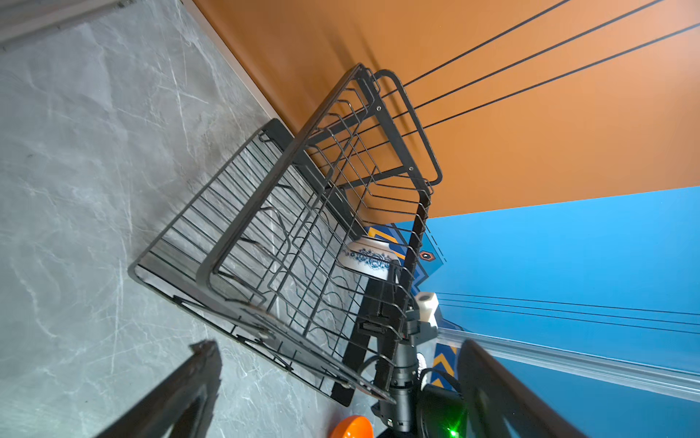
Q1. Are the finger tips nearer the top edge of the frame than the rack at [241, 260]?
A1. No

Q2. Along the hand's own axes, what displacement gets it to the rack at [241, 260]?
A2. 15.9 centimeters left, 15.6 centimeters down and 27.0 centimeters forward

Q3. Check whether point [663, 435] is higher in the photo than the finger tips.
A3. No

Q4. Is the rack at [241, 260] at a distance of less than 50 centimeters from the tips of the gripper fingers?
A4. Yes

